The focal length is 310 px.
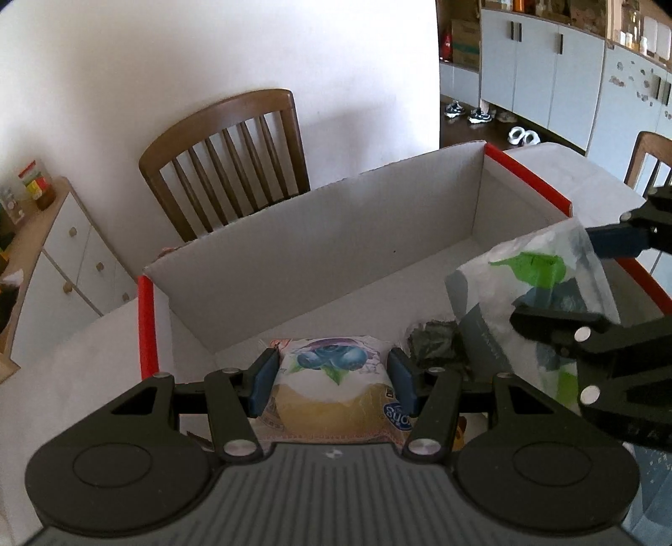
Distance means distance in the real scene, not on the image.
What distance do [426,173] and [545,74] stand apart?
2186mm

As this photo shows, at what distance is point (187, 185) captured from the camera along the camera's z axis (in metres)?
0.763

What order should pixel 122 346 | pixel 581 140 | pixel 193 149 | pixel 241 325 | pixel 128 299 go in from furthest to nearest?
1. pixel 581 140
2. pixel 128 299
3. pixel 193 149
4. pixel 122 346
5. pixel 241 325

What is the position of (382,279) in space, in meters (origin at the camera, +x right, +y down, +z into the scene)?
(0.045, -0.001, 0.279)

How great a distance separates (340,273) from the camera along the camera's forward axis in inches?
9.90

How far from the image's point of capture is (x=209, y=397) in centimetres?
8.2

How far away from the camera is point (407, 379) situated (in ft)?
0.349

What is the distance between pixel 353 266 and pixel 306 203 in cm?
7.6

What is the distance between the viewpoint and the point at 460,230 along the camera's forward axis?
281mm

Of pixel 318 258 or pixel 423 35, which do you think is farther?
pixel 423 35

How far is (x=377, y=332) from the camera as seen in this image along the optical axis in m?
0.248

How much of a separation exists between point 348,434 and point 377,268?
17.3cm

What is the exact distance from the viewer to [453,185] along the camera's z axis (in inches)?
9.30

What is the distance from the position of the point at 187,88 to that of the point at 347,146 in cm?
57.3

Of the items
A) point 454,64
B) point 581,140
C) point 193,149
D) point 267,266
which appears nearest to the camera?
point 267,266

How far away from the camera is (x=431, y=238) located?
270 mm

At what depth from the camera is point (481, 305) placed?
0.491ft

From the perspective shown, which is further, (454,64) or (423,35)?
(454,64)

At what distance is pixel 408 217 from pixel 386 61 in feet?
3.018

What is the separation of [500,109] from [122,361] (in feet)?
9.176

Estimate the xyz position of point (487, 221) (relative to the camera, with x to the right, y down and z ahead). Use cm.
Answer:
(14.2, -5.3, 26.0)

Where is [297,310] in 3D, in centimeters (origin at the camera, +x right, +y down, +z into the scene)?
(-2.9, 2.5, 26.0)

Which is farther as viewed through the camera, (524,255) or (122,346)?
(122,346)
